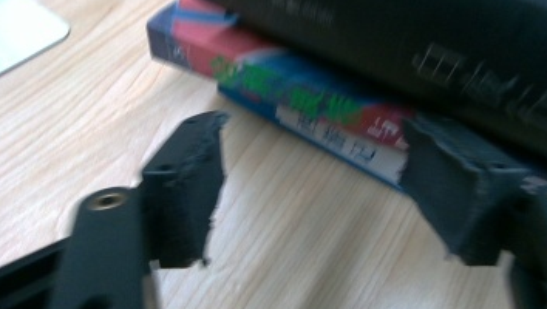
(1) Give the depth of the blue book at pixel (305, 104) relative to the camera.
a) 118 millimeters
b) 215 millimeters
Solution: a)
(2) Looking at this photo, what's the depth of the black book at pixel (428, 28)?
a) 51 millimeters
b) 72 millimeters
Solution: b)
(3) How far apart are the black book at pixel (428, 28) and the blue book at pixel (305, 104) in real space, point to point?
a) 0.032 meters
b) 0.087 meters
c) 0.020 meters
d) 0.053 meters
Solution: d)
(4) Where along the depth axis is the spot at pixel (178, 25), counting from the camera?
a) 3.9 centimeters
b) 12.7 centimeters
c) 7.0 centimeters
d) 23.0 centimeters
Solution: b)
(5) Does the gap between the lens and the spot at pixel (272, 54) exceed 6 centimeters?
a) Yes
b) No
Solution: a)
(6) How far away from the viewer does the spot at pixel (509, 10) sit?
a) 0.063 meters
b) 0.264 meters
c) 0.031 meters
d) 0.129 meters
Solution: a)
